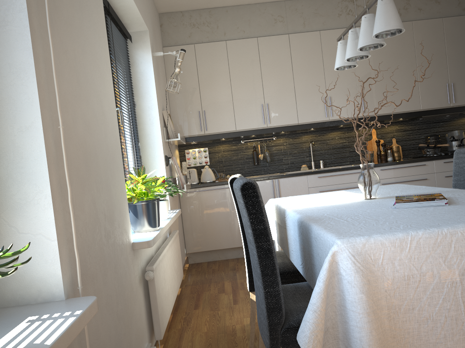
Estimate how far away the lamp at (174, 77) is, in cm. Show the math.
Opposite edges: (175, 50), (175, 93)
True span ≈ 38.4 cm
Span in pixels = 93 − 50 = 43 px
Focal length ≈ 400 px
Depth = focal length × true span / span in pixels = 400 × 38.4 / 43 = 357.2 cm
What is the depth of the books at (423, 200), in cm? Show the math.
Opposite edges: (394, 202), (446, 199)
True span ≈ 22.6 cm
Span in pixels = √((446 − 394)² + (202 − 199)²) = 52 px
Depth = focal length × true span / span in pixels = 400 × 22.6 / 52 = 173.8 cm
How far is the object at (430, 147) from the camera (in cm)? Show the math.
Opposite edges: (418, 146), (441, 147)
True span ≈ 27.5 cm
Span in pixels = √((441 − 418)² + (147 − 146)²) = 23 px
Depth = focal length × true span / span in pixels = 400 × 27.5 / 23 = 478.3 cm
